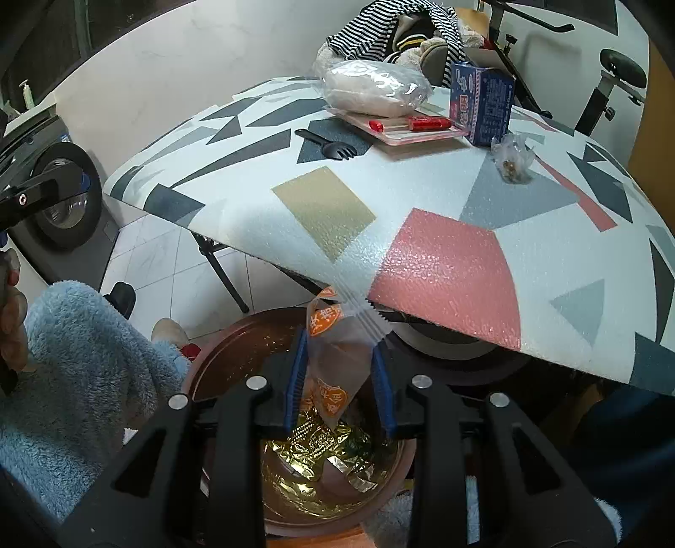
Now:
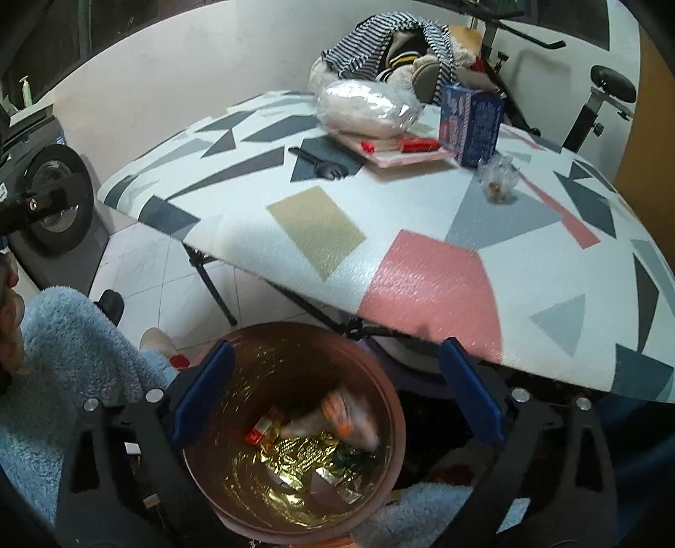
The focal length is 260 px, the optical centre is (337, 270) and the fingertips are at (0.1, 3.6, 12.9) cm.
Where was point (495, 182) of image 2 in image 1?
[510, 161]
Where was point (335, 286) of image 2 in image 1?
[344, 268]
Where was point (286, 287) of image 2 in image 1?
[292, 270]
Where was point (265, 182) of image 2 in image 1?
[270, 164]
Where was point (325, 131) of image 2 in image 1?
[332, 113]
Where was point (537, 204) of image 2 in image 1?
[553, 184]
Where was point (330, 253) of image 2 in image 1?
[339, 233]
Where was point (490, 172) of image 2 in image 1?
[504, 151]
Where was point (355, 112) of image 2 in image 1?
[362, 91]
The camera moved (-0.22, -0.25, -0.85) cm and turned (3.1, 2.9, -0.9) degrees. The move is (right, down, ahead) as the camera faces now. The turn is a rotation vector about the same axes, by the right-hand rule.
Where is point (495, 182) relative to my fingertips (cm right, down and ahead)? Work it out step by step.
Same point in image 1: (510, 161)
Lens distortion: too large to triangulate
Depth ≈ 18.9 cm
Right of the camera ≈ 13.9 cm
Down from the camera ≈ -7.7 cm
From the fingertips = (right, down, depth) - fingertips = (13.9, -7.7, 18.9) - (0.1, 3.6, 12.9) = (13.8, -11.3, 6.0) cm
Between the fingers? no
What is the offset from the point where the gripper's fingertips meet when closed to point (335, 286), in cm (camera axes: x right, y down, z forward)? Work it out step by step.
Same point in image 1: (344, 268)
Lens distortion: small
Without the rotation = (344, 268) rotated by (-3.1, -2.9, 0.9) degrees = (331, 282)
Parallax in x = 331 - 335 = -4 px, too small to triangulate
Depth ≈ 14.8 cm
Right of the camera = (x - centre x) · depth / focal length = (335 - 337) · 14.8 / 260 = -0.1 cm
Down from the camera = (y - centre y) · depth / focal length = (286 - 270) · 14.8 / 260 = 0.9 cm
From the fingertips = (right, down, depth) - fingertips = (-0.1, 0.9, 14.8) - (0.1, 3.6, 12.9) = (-0.2, -2.7, 1.9) cm
Between the fingers? no
